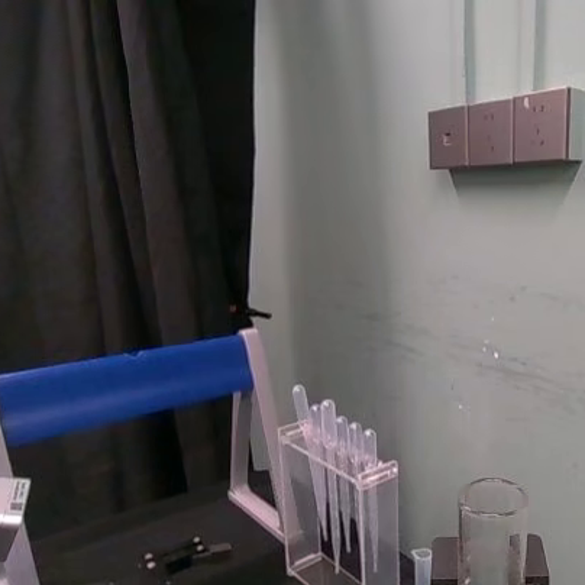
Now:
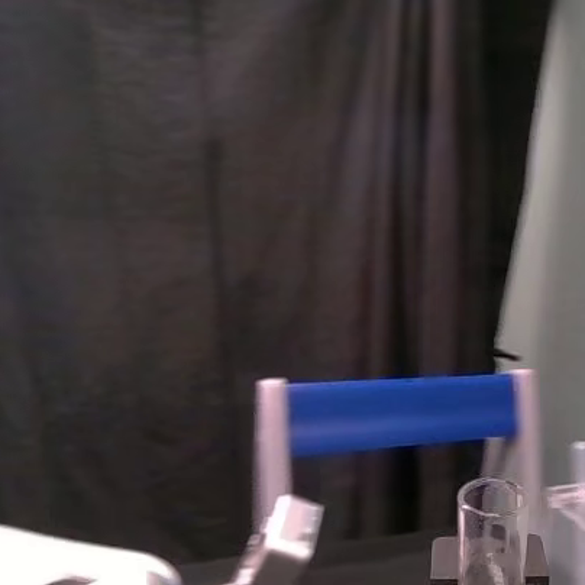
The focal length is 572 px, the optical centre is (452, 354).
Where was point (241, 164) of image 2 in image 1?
out of view
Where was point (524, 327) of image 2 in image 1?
[275, 284]
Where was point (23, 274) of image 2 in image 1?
out of view
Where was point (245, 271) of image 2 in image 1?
out of view
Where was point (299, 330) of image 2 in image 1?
[14, 314]
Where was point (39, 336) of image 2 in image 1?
out of view
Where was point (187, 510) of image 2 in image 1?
out of view
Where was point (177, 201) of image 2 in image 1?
out of view
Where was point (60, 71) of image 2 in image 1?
out of view
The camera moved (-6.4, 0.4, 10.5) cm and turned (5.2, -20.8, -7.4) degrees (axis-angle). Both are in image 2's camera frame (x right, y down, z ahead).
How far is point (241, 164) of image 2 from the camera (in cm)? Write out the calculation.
Match in image 1: out of view, so can't triangulate
Depth by eye ≈ 112.2 cm
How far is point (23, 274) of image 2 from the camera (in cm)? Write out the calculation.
Match in image 1: out of view, so can't triangulate
Depth by eye ≈ 104.1 cm
